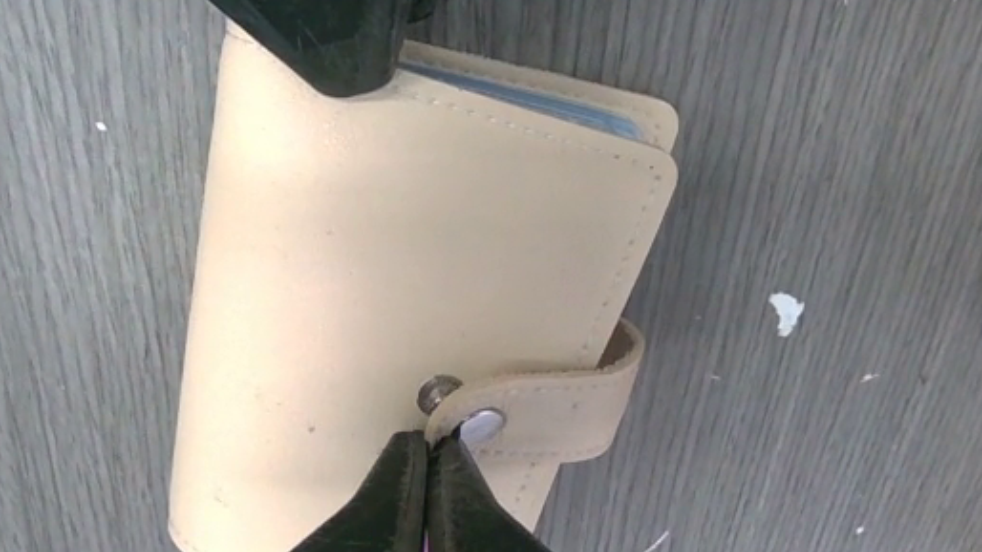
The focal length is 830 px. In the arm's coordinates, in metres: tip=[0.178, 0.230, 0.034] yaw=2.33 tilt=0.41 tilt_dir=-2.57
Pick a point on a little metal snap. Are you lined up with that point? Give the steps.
Little metal snap: pixel (436, 392)
Spot straight below the gripper: (414, 379)
Offset right in the image ≈ 0.002 m
Offset up in the image ≈ 0.013 m
Image right, in the arm's axes = (cos(yaw), sin(yaw)) = (cos(2.33), sin(2.33)) = (-0.688, 0.725)
Image up, in the arm's axes = (-sin(yaw), cos(yaw)) = (-0.725, -0.688)
Move = offset right * image right + offset up * image up = 0.002 * (-0.688, 0.725) + 0.013 * (-0.725, -0.688) = (-0.011, -0.007) m
Target = tip + move = (0.178, 0.230) + (-0.011, -0.007) = (0.167, 0.223) m
Distance to move = sqrt((-0.011)^2 + (-0.007)^2) = 0.013 m
Lined up (within 0.02 m)? 0.013 < 0.02, so yes
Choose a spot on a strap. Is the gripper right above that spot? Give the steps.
Strap: pixel (558, 405)
Spot straight below the gripper: (414, 379)
Offset right in the image ≈ 0.023 m
Offset up in the image ≈ 0.011 m (measured in the arm's xy plane; from this camera angle, the point appears below the landing spot)
Image right, in the arm's axes = (cos(yaw), sin(yaw)) = (cos(2.33), sin(2.33)) = (-0.688, 0.725)
Image up, in the arm's axes = (-sin(yaw), cos(yaw)) = (-0.725, -0.688)
Move = offset right * image right + offset up * image up = 0.023 * (-0.688, 0.725) + 0.011 * (-0.725, -0.688) = (-0.024, 0.009) m
Target = tip + move = (0.178, 0.230) + (-0.024, 0.009) = (0.154, 0.239) m
Distance to move = sqrt((-0.024)^2 + 0.009^2) = 0.026 m
Lined up (within 0.02 m)? 0.026 >= 0.02, so no
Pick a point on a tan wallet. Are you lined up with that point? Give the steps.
Tan wallet: pixel (367, 243)
Spot straight below the gripper: (414, 379)
Offset right in the image ≈ -0.008 m
Offset up in the image ≈ 0.039 m
Image right, in the arm's axes = (cos(yaw), sin(yaw)) = (cos(2.33), sin(2.33)) = (-0.688, 0.725)
Image up, in the arm's axes = (-sin(yaw), cos(yaw)) = (-0.725, -0.688)
Move = offset right * image right + offset up * image up = -0.008 * (-0.688, 0.725) + 0.039 * (-0.725, -0.688) = (-0.023, -0.033) m
Target = tip + move = (0.178, 0.230) + (-0.023, -0.033) = (0.155, 0.197) m
Distance to move = sqrt((-0.023)^2 + (-0.033)^2) = 0.040 m
Lined up (within 0.02 m)? 0.040 >= 0.02, so no
